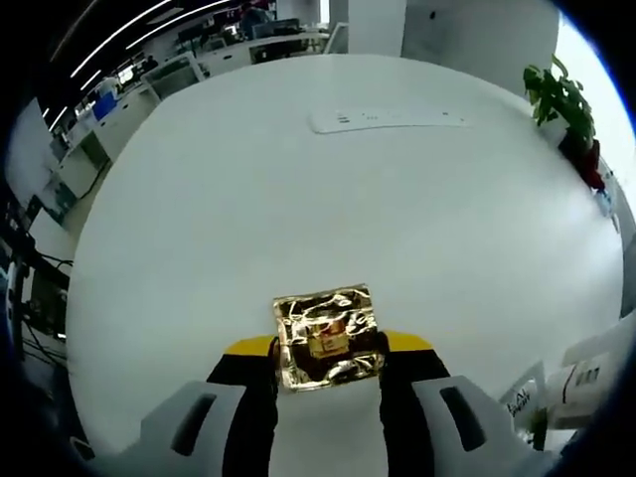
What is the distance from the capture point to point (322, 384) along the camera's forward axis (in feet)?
0.347

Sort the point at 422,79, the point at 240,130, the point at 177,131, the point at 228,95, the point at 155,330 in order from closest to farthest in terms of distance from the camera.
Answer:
the point at 155,330, the point at 240,130, the point at 177,131, the point at 228,95, the point at 422,79

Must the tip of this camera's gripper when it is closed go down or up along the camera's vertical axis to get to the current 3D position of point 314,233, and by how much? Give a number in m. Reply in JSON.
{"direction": "up", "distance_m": 0.055}

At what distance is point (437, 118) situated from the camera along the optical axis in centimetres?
26.4

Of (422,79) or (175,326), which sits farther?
(422,79)

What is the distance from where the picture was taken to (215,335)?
122 mm

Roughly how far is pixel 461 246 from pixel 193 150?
338 millimetres

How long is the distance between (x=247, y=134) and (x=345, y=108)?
0.477ft

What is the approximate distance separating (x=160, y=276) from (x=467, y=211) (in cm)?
29.2

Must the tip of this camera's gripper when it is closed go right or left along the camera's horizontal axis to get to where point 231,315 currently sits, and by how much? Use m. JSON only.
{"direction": "left", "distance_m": 0.061}

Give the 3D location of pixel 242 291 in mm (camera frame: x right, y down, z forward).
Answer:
(-57, 38, 139)

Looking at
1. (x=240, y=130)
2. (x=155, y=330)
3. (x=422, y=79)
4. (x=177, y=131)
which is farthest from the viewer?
(x=422, y=79)

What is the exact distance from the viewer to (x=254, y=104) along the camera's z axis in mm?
297

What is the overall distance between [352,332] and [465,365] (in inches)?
3.50

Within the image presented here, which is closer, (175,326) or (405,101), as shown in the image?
(175,326)

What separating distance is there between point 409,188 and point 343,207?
0.226 feet

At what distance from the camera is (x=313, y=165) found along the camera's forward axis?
20.0 cm

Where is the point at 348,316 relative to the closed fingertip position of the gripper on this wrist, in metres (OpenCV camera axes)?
(0.019, -0.001, 0.003)

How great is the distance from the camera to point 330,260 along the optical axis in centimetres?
14.9

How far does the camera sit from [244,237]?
0.161 m

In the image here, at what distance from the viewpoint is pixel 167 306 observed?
0.131m

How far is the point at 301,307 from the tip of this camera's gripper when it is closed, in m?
0.015

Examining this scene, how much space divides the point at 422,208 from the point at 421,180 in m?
0.037

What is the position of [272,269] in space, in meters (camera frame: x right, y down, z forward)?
(-0.036, 0.022, 0.147)

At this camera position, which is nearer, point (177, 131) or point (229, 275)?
point (229, 275)

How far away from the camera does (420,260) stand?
14.5cm

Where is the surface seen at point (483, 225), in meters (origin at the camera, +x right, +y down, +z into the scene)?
(0.154, -0.013, 0.160)
